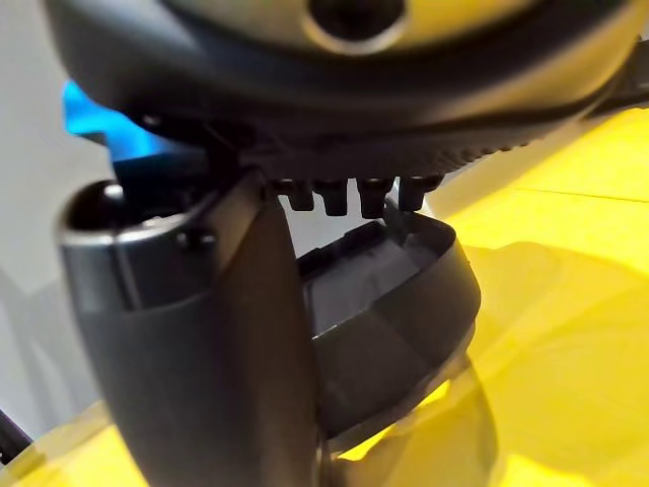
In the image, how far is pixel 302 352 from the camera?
2.99 inches

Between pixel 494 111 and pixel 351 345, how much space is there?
0.269 ft

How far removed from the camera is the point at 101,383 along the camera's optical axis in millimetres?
50

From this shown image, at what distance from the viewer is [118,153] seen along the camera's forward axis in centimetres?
5.0

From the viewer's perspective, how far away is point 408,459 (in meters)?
0.128

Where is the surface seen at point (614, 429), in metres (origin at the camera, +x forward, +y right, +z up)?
(0.102, 0.096, -0.061)

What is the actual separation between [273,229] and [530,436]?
123 millimetres

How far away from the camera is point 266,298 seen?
0.061 metres

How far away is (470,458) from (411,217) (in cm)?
11.5

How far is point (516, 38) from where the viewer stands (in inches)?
1.67

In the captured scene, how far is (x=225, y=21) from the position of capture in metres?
0.039

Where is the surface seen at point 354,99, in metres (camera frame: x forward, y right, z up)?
(0.047, 0.004, 0.023)

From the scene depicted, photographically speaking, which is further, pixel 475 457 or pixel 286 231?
pixel 475 457

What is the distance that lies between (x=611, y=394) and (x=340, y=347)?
0.338 feet

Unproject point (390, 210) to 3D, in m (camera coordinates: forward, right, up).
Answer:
(0.188, 0.037, 0.024)

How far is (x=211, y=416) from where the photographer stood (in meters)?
0.052

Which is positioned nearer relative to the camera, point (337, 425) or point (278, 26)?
point (278, 26)

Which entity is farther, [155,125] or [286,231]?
[286,231]

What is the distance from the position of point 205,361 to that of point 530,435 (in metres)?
0.125

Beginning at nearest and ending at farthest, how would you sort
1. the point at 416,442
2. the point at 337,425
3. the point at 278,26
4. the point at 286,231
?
1. the point at 278,26
2. the point at 286,231
3. the point at 337,425
4. the point at 416,442

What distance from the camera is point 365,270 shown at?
212 mm

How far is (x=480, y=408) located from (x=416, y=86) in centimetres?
13.6

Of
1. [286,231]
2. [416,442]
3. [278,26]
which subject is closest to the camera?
[278,26]
